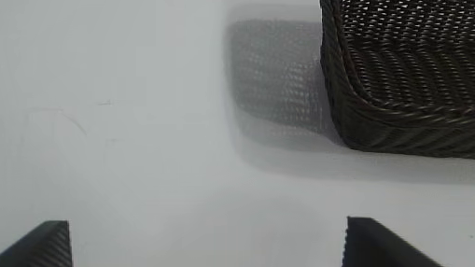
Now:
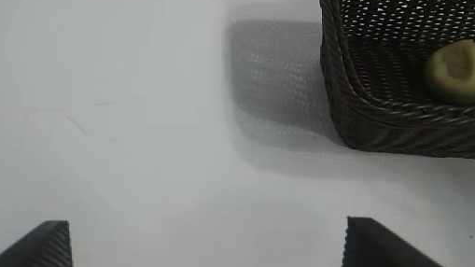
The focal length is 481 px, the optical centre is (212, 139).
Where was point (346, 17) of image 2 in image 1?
[346, 17]
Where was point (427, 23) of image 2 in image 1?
[428, 23]
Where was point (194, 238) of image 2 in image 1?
[195, 239]
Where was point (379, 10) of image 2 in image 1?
[379, 10]
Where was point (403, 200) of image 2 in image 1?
[404, 200]
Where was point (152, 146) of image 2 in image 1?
[152, 146]
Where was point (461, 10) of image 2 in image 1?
[461, 10]
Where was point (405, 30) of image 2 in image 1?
[405, 30]
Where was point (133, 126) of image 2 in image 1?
[134, 126]
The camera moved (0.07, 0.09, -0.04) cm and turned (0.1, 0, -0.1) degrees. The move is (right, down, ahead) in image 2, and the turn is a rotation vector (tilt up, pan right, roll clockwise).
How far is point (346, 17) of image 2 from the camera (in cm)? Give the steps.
Match in image 1: (346, 17)
Lens distortion: small
Corrected for the turn = (346, 17) rotated by (-0.1, 0, 0.1) degrees = (346, 18)
Shift in y = 18 - 17 = 1 px, too small to triangulate
Depth ≈ 50.3 cm
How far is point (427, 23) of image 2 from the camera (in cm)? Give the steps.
Match in image 1: (428, 23)
Lens distortion: small
Corrected for the turn = (428, 23) rotated by (-0.1, 0, 0.1) degrees = (428, 24)
Shift in x = 428 - 427 = 1 px, too small to triangulate
Depth ≈ 51.2 cm
